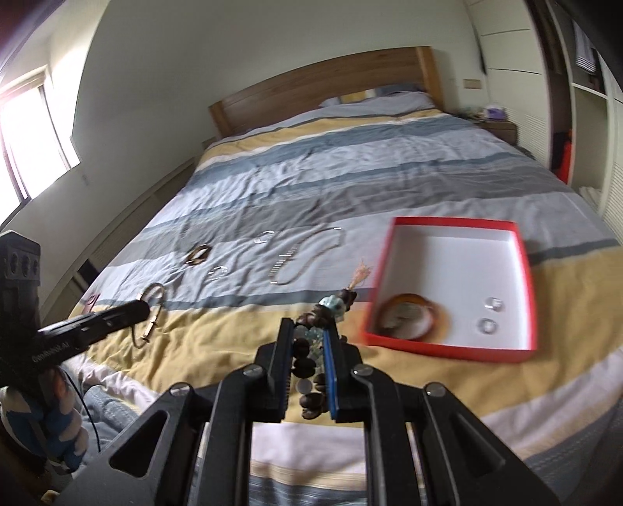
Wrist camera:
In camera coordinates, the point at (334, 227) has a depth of 18.5 in.
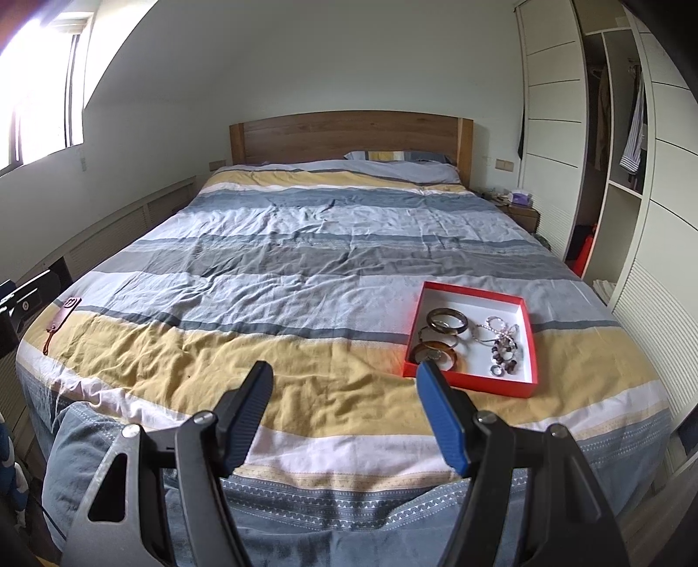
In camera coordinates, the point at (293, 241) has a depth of 30.3 in.
